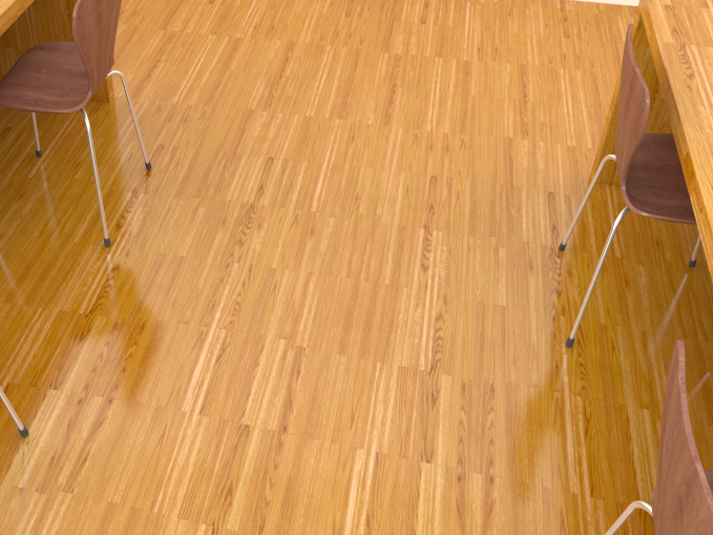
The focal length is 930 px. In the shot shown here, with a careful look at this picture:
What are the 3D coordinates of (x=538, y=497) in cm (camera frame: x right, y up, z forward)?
(39, -49, 201)

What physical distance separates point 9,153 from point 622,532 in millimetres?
2125

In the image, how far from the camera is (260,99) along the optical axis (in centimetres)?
330

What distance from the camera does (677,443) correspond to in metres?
1.28

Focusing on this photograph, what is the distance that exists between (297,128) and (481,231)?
2.55 feet

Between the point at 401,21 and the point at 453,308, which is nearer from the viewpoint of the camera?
the point at 453,308

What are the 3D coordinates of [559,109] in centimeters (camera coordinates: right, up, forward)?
(71, 55, 337)

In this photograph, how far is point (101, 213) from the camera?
2533 mm

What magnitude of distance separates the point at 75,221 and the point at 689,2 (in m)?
1.80

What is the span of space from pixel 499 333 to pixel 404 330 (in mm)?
243

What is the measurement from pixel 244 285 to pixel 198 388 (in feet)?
1.31

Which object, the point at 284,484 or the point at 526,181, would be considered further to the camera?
the point at 526,181

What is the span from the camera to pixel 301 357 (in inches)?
90.2

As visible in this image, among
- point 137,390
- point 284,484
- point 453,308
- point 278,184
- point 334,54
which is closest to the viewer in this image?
point 284,484

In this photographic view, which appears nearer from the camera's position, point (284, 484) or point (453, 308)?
point (284, 484)

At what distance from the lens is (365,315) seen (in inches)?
95.9

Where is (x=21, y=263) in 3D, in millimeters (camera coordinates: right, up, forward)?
(-918, 13, 2501)

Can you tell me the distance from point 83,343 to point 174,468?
0.47 meters

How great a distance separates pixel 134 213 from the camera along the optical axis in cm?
272

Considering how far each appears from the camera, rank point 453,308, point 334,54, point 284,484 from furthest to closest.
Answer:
1. point 334,54
2. point 453,308
3. point 284,484

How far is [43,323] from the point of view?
7.61 feet

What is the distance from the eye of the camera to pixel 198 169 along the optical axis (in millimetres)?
2924

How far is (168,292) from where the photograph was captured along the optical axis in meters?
2.45
